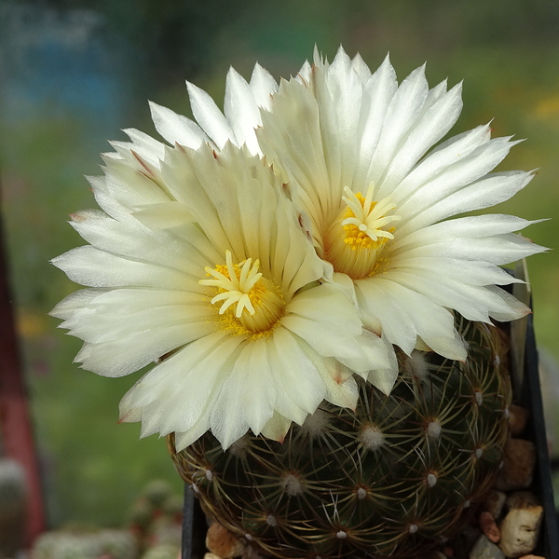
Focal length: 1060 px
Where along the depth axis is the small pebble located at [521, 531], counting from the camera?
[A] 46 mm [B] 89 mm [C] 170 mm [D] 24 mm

C

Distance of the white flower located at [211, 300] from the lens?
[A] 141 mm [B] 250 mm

A

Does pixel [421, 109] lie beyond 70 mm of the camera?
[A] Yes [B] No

A

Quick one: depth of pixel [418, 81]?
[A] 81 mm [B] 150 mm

B

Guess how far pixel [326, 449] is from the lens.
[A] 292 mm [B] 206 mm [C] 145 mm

C

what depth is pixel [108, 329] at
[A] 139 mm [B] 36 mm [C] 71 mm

A

